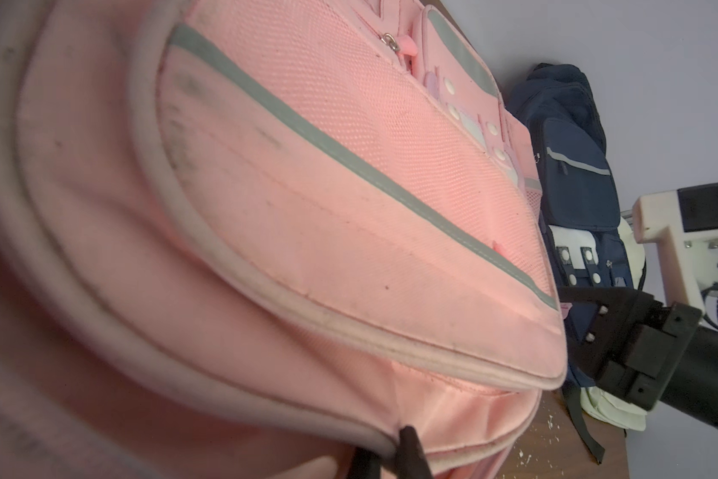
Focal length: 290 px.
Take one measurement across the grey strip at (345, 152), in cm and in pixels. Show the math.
Actual size ≈ 22.6 cm
Endpoints: (174, 31), (554, 299)
Size in pixels = √((554 − 174)² + (299 − 31)²) = 465 px
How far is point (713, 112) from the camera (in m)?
0.485
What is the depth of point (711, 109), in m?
0.480
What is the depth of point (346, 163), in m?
0.101
